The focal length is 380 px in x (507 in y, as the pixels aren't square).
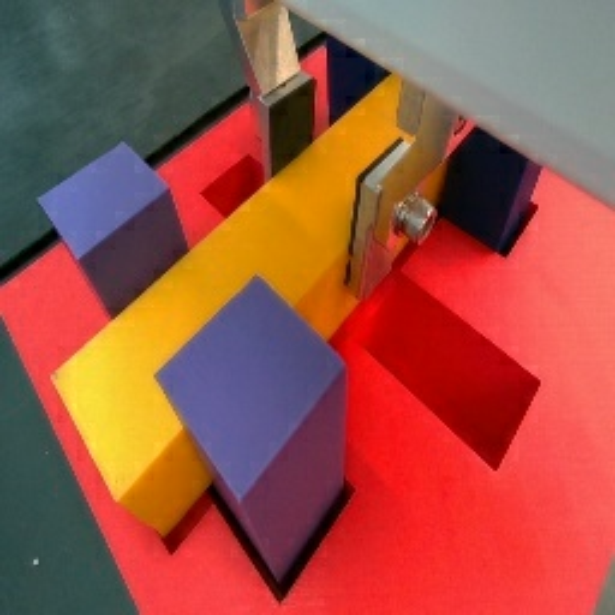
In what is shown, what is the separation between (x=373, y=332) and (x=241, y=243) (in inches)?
3.17

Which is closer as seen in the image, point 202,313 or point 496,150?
point 202,313

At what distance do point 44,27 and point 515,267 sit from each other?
0.325 meters

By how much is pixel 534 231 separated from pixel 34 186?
31.0cm

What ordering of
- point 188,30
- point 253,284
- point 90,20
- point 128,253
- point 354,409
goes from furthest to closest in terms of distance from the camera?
point 188,30
point 90,20
point 354,409
point 128,253
point 253,284

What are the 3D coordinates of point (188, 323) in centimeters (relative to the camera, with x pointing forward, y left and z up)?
(11.0, 3.3, -0.3)

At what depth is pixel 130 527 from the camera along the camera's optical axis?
12.0 centimetres

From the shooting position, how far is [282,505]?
0.276 feet

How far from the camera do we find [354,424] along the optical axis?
0.428 ft

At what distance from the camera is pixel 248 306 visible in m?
0.087

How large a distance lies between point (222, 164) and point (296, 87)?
90 millimetres

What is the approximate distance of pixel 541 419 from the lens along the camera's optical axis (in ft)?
0.414

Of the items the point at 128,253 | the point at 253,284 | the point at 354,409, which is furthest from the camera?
the point at 354,409

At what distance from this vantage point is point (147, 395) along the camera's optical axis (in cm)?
9.9

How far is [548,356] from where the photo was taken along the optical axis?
0.450ft

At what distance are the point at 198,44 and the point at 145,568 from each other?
0.311 m

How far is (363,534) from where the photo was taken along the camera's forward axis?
0.113m

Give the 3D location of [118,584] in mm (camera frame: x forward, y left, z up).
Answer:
(161, 79, -89)

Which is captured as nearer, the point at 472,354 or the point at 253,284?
the point at 253,284

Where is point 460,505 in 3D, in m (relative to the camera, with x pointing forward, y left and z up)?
(0.115, -0.049, -0.045)

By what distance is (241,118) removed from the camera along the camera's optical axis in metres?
0.228

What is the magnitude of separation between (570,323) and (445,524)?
81 mm

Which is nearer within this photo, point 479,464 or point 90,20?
point 479,464
